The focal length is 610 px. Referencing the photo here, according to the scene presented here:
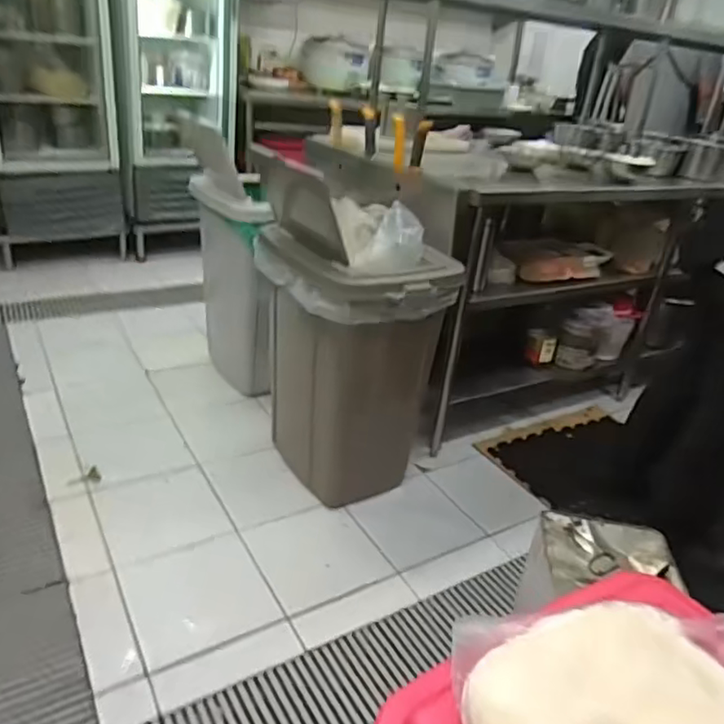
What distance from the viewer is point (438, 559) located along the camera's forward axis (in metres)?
1.522

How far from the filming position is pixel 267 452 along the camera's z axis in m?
2.029

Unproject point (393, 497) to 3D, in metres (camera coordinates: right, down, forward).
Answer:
(0.087, 0.375, 1.673)

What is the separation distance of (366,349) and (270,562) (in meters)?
0.561

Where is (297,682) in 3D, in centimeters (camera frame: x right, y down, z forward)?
(-12.9, 63.5, 120.3)

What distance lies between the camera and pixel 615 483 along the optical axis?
5.601 feet

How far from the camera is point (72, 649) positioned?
3.957ft

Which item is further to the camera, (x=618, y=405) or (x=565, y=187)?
(x=618, y=405)

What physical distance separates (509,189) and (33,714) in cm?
171.7

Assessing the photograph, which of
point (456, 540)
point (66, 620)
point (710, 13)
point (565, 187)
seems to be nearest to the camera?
point (66, 620)

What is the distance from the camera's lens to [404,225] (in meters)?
1.439

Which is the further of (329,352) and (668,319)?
(668,319)

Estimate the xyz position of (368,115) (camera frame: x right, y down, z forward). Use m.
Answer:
(0.020, -0.704, 1.730)

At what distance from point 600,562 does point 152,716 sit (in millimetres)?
861

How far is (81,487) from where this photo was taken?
1638mm

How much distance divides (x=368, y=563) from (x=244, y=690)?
0.417m

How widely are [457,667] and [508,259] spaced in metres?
1.409

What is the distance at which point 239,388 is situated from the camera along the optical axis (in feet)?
6.994

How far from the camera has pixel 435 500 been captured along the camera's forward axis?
1.684 metres

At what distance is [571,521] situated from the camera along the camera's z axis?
116.6 centimetres

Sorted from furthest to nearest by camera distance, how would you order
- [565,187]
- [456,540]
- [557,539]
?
[565,187], [456,540], [557,539]

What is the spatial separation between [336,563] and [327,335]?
0.552 metres

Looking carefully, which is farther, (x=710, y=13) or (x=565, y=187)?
(x=710, y=13)
